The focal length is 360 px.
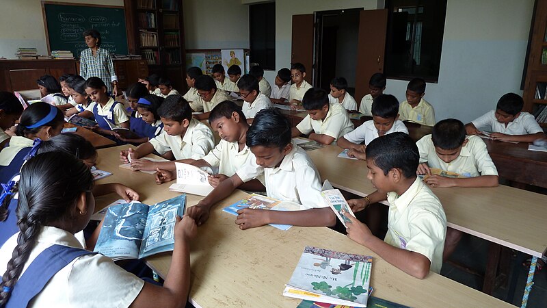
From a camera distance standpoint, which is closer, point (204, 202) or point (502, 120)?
point (204, 202)

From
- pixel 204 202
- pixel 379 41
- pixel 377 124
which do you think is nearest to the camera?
pixel 204 202

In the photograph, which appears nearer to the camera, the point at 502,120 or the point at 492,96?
the point at 502,120

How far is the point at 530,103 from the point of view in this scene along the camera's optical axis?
4.41 m

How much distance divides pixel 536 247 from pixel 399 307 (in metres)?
0.76

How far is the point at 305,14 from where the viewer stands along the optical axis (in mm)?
7332

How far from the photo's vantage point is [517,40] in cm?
477

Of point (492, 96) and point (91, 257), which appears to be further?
point (492, 96)

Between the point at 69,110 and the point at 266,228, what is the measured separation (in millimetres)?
3611

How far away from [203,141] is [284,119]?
96 cm

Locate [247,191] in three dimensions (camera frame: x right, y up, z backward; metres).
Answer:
(-0.15, -0.22, -2.18)

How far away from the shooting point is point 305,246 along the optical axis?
4.17 ft

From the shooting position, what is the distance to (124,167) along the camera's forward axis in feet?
7.37

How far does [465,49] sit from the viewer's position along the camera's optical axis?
5309 mm

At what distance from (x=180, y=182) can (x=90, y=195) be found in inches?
34.3

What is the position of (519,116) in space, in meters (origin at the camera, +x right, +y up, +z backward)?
(2.12, 0.33, -3.12)

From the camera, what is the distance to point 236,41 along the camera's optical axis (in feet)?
29.6

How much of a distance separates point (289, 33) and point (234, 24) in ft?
5.79

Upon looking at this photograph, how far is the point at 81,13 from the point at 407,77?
19.4 feet

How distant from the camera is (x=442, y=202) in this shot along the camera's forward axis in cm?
175

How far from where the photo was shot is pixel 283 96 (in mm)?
5750

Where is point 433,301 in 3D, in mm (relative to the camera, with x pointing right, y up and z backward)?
(445, -409, -1008)

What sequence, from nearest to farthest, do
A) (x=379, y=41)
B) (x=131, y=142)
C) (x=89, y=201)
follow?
1. (x=89, y=201)
2. (x=131, y=142)
3. (x=379, y=41)
